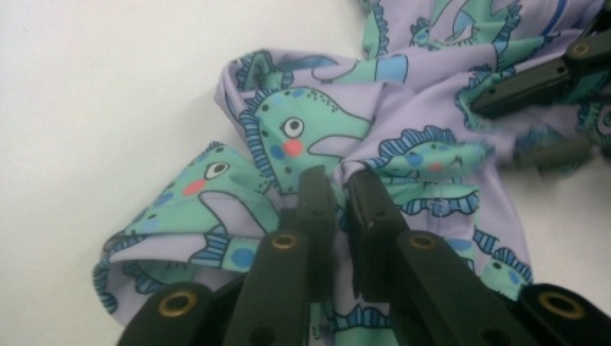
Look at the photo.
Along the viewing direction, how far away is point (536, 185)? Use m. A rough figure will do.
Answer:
0.16
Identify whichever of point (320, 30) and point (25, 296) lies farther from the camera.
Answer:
point (320, 30)
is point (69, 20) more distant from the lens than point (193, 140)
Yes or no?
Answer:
Yes
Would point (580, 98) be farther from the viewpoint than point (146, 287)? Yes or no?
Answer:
Yes
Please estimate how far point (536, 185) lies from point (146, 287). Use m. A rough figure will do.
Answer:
0.18
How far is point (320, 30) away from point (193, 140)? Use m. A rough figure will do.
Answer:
0.11
